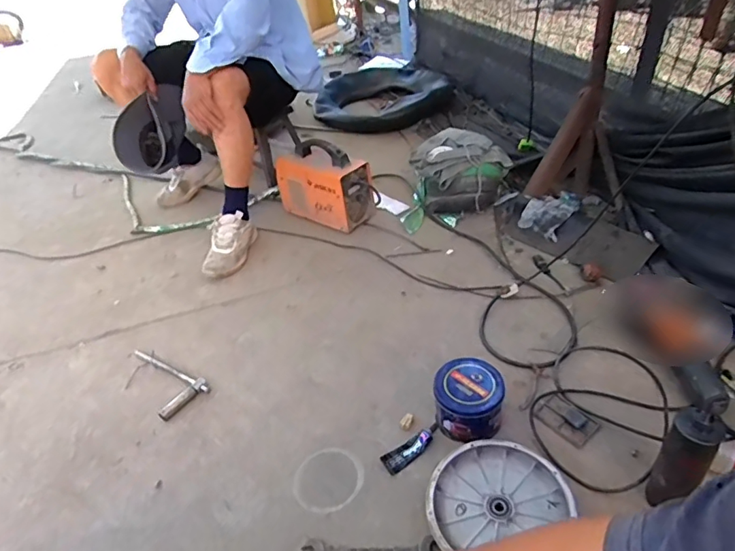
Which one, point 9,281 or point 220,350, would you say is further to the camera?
point 9,281

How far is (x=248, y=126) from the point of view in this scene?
126.5cm

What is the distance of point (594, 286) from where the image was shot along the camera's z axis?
1120 mm

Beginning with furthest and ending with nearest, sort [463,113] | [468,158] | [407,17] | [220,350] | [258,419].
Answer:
1. [407,17]
2. [463,113]
3. [468,158]
4. [220,350]
5. [258,419]

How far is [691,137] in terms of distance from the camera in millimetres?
954

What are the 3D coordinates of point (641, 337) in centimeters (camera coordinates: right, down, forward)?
(55.7, 12.5, 98.0)

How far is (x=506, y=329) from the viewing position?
1.070m

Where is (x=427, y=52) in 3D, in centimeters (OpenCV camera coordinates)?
(24.8, -91.1, 201.0)

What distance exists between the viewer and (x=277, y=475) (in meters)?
0.865

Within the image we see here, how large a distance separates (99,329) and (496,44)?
1502mm

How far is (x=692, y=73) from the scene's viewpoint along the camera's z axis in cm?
94.0

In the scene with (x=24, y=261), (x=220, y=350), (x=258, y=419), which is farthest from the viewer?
(x=24, y=261)

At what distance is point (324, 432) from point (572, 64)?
1250 mm

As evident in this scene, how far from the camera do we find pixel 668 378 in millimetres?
886

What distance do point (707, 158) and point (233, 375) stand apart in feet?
3.413

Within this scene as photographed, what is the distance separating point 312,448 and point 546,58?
4.287 feet

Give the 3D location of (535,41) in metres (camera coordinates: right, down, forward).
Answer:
(0.489, -0.679, 1.411)

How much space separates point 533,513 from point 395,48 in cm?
219.0

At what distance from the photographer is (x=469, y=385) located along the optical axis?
2.847 feet

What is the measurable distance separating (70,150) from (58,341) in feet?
5.037

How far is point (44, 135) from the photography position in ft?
8.072

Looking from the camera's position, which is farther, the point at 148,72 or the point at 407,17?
the point at 407,17

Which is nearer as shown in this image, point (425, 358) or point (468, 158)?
point (425, 358)
